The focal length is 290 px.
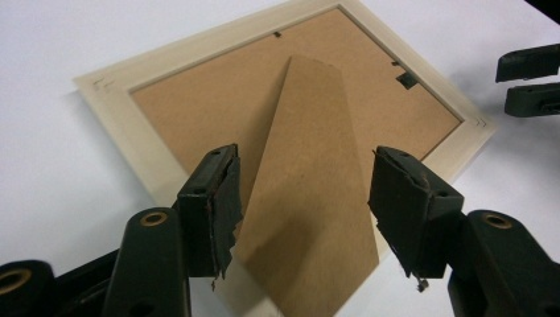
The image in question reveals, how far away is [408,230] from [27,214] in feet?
0.633

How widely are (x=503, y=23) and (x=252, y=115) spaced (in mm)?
365

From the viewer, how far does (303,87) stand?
0.198 m

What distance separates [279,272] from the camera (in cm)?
13.2

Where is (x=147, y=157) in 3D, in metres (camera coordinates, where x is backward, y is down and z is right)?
(-0.169, -0.001, -0.079)

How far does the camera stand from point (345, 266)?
0.138 meters

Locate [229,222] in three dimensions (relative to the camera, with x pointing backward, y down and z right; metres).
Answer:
(-0.088, 0.020, -0.016)

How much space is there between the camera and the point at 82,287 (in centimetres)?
6.1

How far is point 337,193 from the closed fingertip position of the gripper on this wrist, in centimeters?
4.3

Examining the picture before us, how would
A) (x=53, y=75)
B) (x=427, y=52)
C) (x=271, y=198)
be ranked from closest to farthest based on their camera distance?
(x=271, y=198), (x=53, y=75), (x=427, y=52)

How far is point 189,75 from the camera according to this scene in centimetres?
20.5

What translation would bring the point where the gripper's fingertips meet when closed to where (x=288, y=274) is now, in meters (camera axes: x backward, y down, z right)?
(-0.019, 0.046, -0.006)

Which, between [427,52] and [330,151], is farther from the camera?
[427,52]

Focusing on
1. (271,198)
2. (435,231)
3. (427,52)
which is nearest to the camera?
(435,231)

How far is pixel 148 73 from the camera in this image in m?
0.195

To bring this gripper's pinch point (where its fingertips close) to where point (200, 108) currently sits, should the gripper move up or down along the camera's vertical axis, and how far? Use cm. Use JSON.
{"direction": "up", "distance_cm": 4.1}

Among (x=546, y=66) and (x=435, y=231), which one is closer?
(x=435, y=231)

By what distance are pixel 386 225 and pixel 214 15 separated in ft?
0.795

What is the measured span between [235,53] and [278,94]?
0.048 meters

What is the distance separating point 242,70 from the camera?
0.217m

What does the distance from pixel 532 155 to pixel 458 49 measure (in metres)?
0.132

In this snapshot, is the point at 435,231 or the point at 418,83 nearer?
the point at 435,231

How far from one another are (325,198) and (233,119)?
8.8 centimetres

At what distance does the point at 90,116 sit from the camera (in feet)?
0.625

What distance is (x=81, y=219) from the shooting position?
16.2 centimetres

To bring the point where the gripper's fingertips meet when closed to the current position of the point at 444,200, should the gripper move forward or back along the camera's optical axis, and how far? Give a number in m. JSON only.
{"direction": "back", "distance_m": 0.042}

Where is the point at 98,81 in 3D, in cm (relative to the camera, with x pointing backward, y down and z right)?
(-18.4, -5.0, -11.8)
